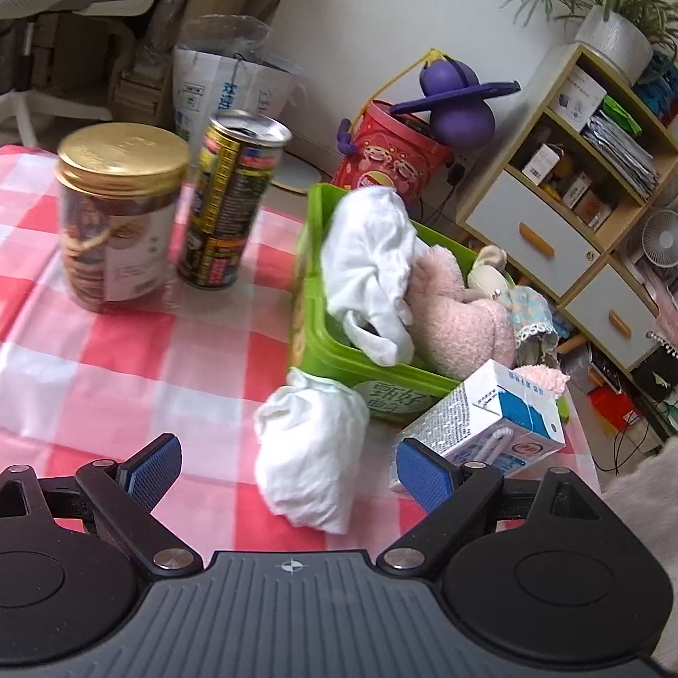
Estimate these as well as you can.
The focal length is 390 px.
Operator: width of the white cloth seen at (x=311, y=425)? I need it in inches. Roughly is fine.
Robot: 2in
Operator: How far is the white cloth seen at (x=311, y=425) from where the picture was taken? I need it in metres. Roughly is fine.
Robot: 0.20m
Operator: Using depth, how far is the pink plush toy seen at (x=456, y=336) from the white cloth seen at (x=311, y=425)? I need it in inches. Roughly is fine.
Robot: 4in
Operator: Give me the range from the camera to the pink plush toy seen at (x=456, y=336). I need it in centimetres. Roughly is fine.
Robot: 23cm
